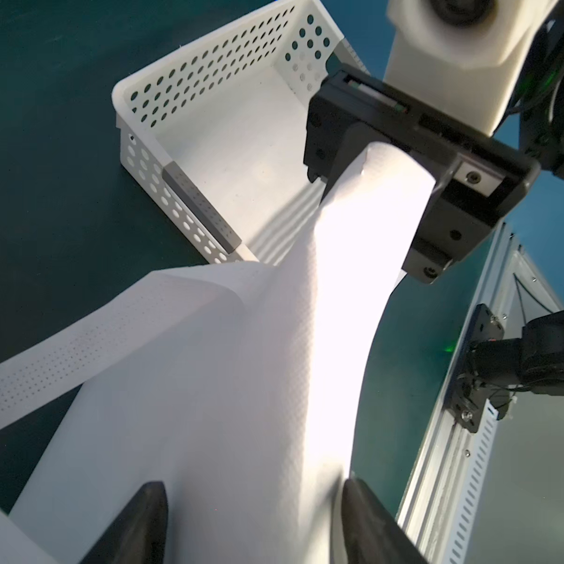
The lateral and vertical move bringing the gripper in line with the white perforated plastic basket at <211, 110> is 5cm to the left and 11cm up.
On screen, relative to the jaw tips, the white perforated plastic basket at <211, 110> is higher.
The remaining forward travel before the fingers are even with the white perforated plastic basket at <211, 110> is 35cm.
